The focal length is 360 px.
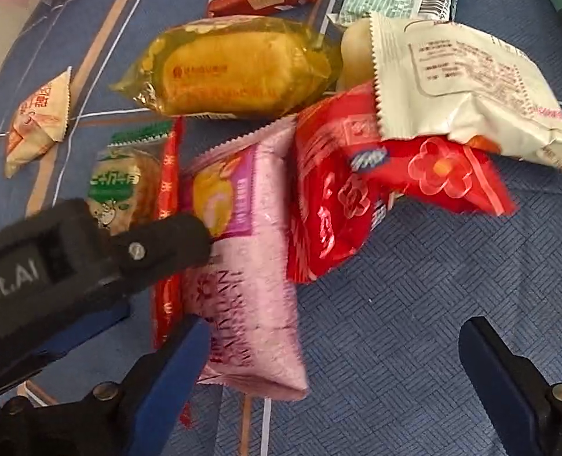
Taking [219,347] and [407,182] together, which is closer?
[407,182]

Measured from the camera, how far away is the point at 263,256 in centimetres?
12.1

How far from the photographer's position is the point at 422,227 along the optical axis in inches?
5.27

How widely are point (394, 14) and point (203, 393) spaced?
0.20 m

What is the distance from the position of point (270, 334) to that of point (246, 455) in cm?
7.3

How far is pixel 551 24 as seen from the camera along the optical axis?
0.408 feet

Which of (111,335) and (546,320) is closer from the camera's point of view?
(546,320)

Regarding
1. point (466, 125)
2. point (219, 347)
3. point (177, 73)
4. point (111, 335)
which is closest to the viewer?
point (466, 125)

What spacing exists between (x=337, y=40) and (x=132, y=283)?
0.16 meters

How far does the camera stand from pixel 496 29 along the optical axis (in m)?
0.14

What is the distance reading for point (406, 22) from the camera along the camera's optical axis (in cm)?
11.7

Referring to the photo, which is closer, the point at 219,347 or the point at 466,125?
the point at 466,125

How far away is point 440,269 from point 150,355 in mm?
106

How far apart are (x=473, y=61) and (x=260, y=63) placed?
0.08 meters

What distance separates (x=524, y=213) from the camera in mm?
118

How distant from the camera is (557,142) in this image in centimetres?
9.5

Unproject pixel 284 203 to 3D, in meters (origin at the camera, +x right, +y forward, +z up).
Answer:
(0.001, 0.127, 0.009)

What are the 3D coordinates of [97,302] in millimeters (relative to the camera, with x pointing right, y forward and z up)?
(-41, 71, -17)

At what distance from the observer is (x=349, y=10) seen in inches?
5.65

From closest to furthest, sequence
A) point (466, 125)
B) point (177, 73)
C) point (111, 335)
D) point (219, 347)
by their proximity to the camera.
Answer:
point (466, 125)
point (219, 347)
point (177, 73)
point (111, 335)

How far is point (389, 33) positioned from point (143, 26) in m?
0.23

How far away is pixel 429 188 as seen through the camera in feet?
0.32

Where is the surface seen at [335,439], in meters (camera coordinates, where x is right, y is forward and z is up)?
(0.019, 0.127, -0.087)
